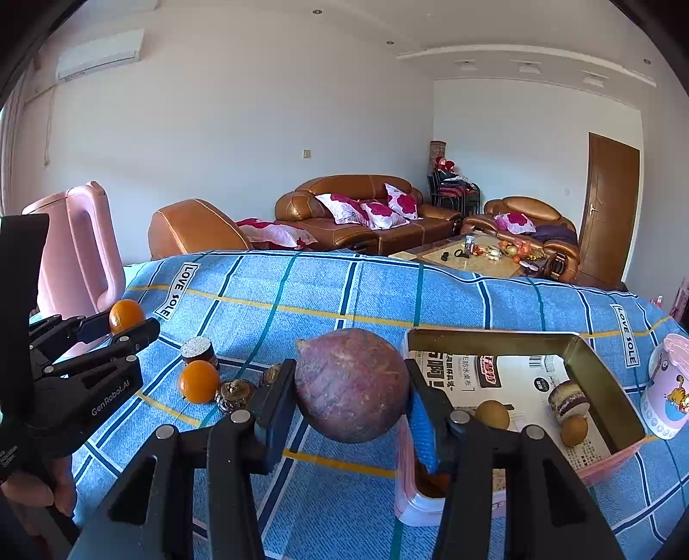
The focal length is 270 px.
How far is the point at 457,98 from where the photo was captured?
3162 millimetres

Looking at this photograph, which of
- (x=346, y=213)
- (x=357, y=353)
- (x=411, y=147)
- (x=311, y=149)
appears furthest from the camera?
(x=411, y=147)

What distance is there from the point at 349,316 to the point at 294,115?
8.740 ft

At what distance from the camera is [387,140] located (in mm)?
3073

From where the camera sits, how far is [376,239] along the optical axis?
209.1 cm

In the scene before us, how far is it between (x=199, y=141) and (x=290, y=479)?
2392 millimetres

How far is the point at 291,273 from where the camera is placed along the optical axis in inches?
12.33

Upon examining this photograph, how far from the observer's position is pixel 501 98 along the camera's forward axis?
2680mm

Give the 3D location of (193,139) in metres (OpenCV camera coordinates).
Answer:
(-1.265, -1.288, 1.623)

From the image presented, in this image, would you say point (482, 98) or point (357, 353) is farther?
point (482, 98)

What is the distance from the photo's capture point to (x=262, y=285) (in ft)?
1.012

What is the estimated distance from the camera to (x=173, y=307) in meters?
0.300

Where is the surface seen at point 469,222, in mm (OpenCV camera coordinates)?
(1526, -927, 2982)

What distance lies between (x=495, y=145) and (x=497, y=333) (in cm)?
427.9

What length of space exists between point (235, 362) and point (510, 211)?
3723 millimetres

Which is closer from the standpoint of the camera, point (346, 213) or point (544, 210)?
point (346, 213)

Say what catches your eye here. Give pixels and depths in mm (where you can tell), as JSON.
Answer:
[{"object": "box", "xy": [603, 379]}, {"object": "purple fruit", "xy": [352, 384], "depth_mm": 87}]

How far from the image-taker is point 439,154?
3.747m
